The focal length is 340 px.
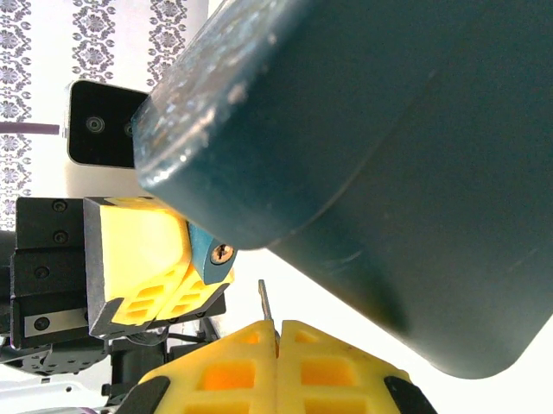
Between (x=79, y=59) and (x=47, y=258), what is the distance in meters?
0.634

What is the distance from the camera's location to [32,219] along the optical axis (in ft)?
0.506

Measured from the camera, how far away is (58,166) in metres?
0.655

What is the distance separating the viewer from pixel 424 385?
0.160 metres

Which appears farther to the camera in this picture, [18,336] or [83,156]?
[83,156]

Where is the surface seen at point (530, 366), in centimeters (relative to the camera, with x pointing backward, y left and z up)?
(-11.9, -8.9, -5.5)

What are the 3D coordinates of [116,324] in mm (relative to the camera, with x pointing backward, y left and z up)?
(-137, 65, -46)

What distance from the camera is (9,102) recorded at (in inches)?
23.97

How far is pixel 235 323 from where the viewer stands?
0.436 meters

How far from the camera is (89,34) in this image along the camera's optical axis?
0.639 m

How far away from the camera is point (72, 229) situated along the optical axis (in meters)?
0.163

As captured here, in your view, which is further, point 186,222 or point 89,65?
point 89,65

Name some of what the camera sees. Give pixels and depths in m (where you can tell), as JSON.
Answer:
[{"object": "key", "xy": [263, 304]}, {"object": "padlock", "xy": [212, 254], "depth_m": 0.116}]

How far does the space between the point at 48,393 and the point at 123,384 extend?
7.6 cm

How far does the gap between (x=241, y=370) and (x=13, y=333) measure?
13.5cm

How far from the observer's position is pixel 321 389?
0.198 ft

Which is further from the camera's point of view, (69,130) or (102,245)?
(69,130)

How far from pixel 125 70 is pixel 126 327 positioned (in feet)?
2.188
